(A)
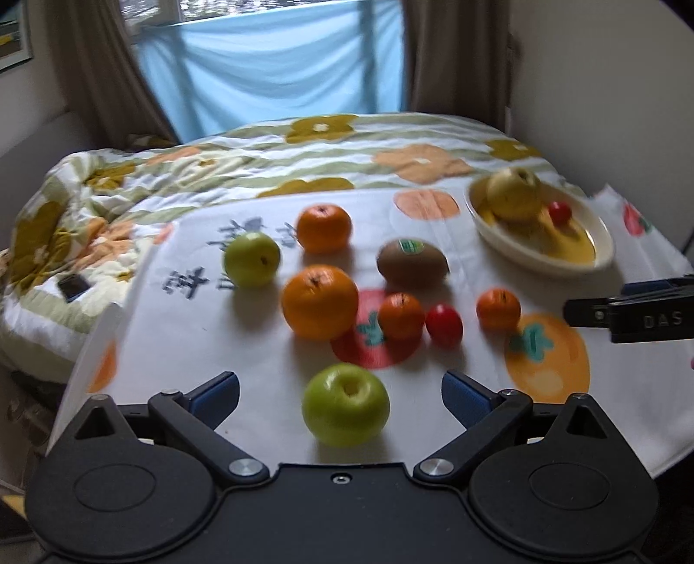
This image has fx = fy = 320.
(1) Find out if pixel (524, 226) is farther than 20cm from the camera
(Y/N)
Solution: Y
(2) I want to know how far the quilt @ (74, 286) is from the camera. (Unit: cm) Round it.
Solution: 62cm
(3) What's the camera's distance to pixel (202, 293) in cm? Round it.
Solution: 30cm
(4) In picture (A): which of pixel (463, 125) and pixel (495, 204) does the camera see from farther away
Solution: pixel (463, 125)
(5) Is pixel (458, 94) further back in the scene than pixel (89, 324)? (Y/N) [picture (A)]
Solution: Y
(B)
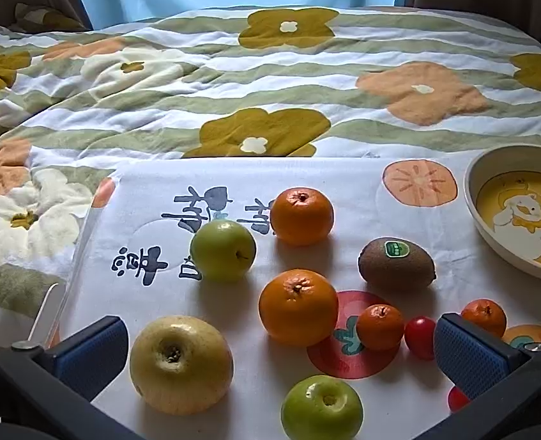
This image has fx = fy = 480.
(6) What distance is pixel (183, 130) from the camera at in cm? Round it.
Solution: 94cm
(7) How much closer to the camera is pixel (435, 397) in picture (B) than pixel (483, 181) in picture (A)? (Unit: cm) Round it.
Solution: 5cm
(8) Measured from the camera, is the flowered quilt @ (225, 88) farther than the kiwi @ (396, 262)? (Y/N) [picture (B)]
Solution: Y
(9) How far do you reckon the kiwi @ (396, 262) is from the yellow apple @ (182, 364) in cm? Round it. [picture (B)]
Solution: 19cm
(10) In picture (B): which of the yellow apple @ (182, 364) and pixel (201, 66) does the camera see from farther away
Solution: pixel (201, 66)
